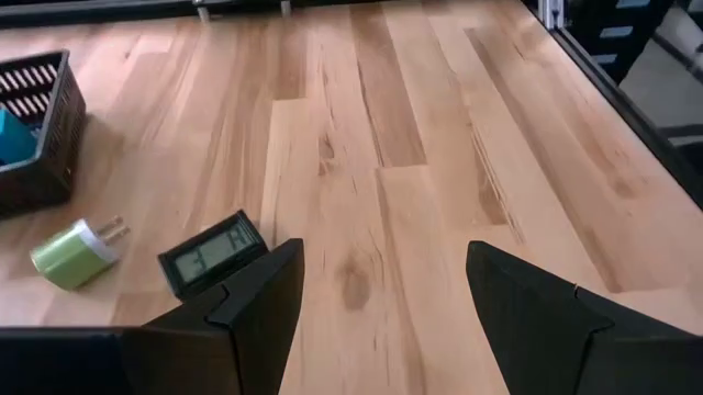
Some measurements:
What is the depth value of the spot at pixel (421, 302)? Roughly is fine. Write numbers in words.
twenty-two centimetres
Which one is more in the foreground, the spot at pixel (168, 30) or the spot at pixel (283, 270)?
the spot at pixel (283, 270)
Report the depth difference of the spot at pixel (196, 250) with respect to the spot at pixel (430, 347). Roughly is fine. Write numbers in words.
three centimetres
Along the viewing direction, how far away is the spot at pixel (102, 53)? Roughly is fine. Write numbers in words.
forty-two centimetres
